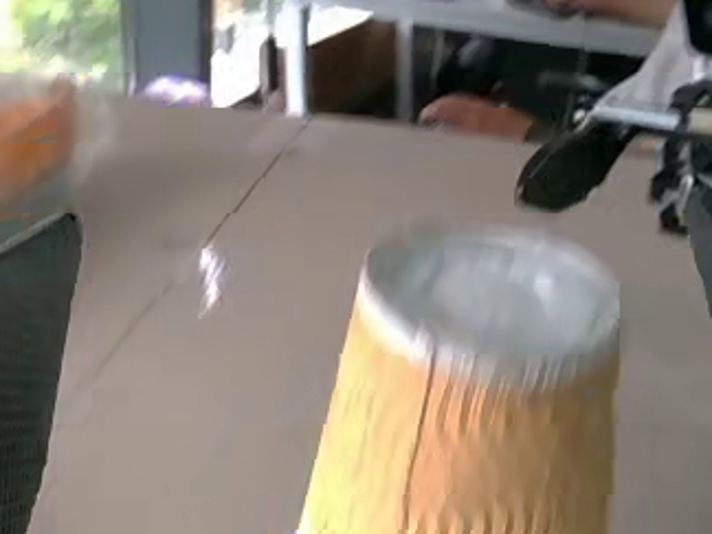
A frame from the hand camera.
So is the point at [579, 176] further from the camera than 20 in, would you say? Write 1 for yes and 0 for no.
0
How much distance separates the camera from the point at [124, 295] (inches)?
18.5 in
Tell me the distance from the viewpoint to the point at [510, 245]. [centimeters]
22.2 cm
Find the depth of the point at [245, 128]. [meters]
0.707 m
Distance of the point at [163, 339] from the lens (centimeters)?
44.1 cm
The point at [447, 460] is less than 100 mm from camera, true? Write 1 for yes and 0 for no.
0
